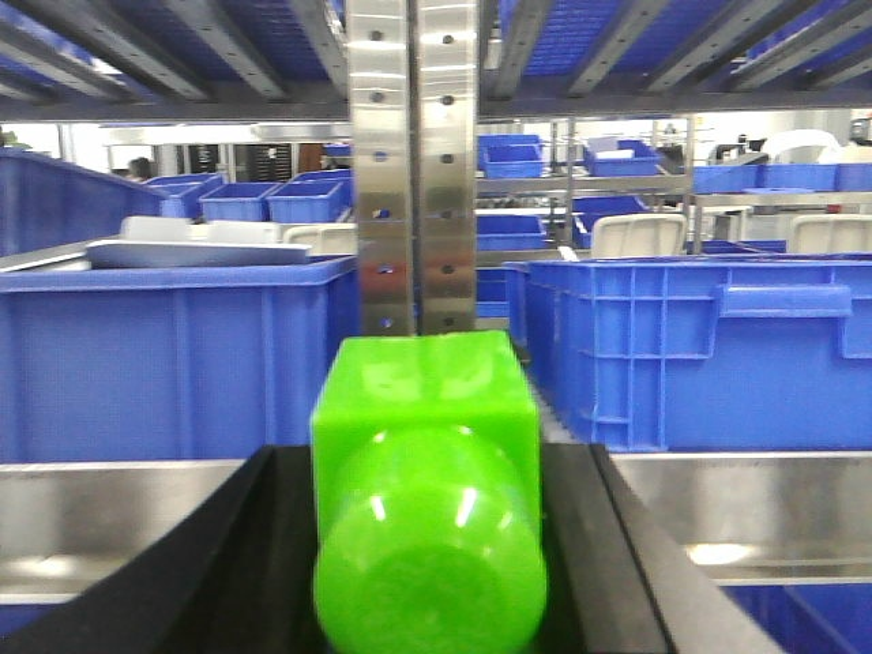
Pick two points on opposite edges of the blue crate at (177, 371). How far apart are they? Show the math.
Actual size ≈ 14.4 cm
Endpoints: (173, 270), (182, 457)
Apparent size = √((182 − 173)² + (457 − 270)²) = 187 px
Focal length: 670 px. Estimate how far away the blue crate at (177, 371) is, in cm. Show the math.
Depth = focal length × actual size ÷ apparent size = 670 × 14.4 ÷ 187 = 51.6 cm
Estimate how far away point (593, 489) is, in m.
0.098
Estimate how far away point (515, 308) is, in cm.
93.6
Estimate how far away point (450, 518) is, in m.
0.078
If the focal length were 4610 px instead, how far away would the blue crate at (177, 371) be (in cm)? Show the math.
Depth = focal length × actual size ÷ apparent size = 4610 × 14.4 ÷ 187 = 355.0 cm
